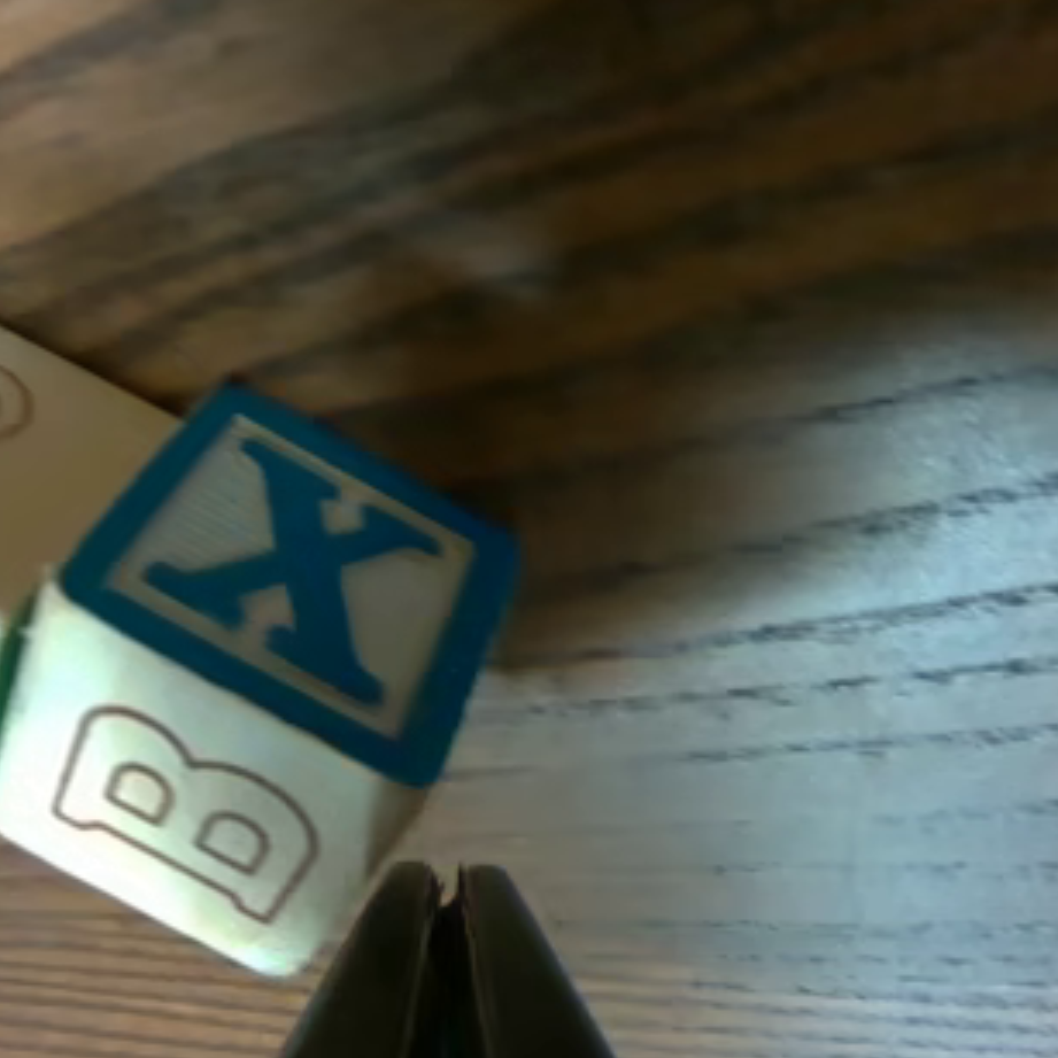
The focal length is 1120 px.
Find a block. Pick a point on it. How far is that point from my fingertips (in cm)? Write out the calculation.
Where the fingertips would meet: at (439, 926), depth ≈ 9.5 cm
Block: at (270, 608), depth ≈ 8.1 cm
Forward = object depth - fingertip depth = 8.1 - 9.5 = -1.4 cm
Right of the fingertips ≈ -1.2 cm
Down from the fingertips ≈ -2.8 cm
Total distance = √(forward² + right² + down²) = √((-1.4)² + (-1.2)² + (-2.8)²) = 3.4 cm
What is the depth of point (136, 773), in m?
0.081
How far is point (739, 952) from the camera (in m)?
0.121
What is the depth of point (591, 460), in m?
0.091
